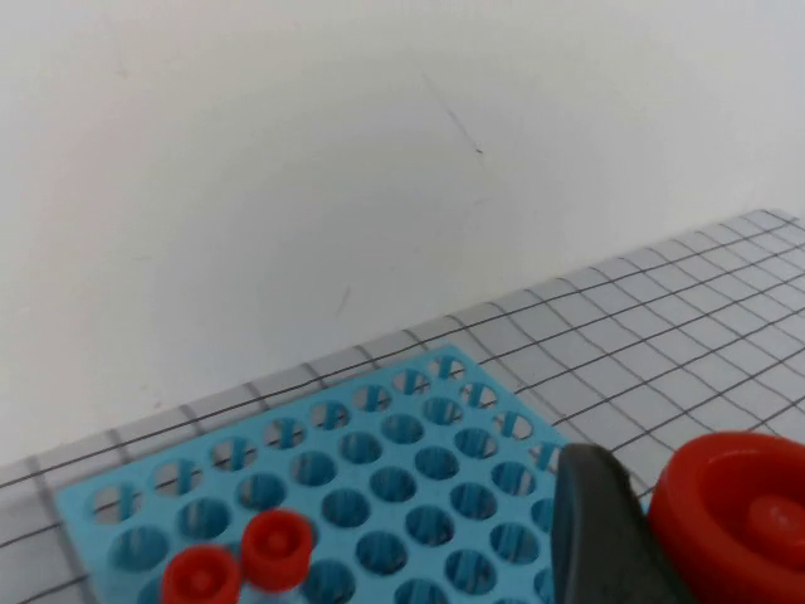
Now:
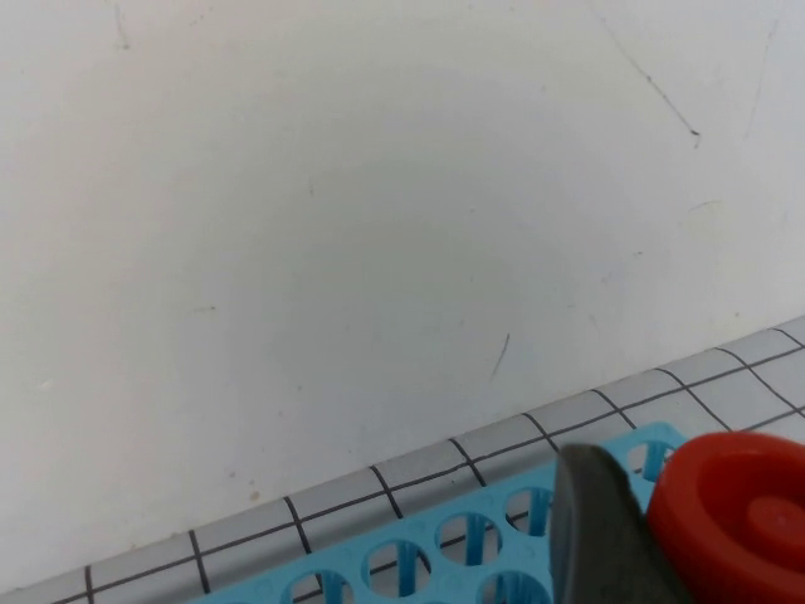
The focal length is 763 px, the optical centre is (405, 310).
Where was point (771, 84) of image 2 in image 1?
[525, 122]
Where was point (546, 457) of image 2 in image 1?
[372, 374]
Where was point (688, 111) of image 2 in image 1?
[472, 137]
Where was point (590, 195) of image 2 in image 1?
[407, 191]
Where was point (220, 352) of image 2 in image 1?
[145, 292]
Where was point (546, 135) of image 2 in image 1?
[380, 148]
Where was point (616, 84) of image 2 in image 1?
[427, 118]
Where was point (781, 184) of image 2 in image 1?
[530, 189]
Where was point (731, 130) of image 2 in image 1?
[499, 151]
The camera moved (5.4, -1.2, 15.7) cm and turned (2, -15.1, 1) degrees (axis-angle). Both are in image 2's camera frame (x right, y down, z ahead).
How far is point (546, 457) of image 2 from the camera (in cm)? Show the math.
In image 1: (372, 374)
Lens distortion: small
With the camera's turn undone = (372, 374) rotated by (-2, 15.1, -1) degrees = (578, 402)
Disparity in y = 402 - 457 = -55 px
Pixels from centre = 402 - 310 = 92 px
Depth = (focal length · move down - pixels from centre · move ahead) / disparity = (763 · (-1.2) - 92 · 15.7) / (-55) = (-915.6 - 1444.4) / (-55) = -2360 / (-55) = 42.9 cm
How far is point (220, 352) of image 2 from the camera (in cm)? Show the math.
In image 1: (145, 292)
Lens distortion: small
With the camera's turn undone = (145, 292) rotated by (-2, 15.1, -1) degrees = (355, 322)
Disparity in x = 355 - 220 = 135 px
Pixels from centre = 355 - 405 = -50 px
Depth = (focal length · move right - pixels from centre · move ahead) / disparity = (763 · 5.4 - (-50) · 15.7) / 135 = (4120.2 - (-785)) / 135 = 4905.2 / 135 = 36.3 cm
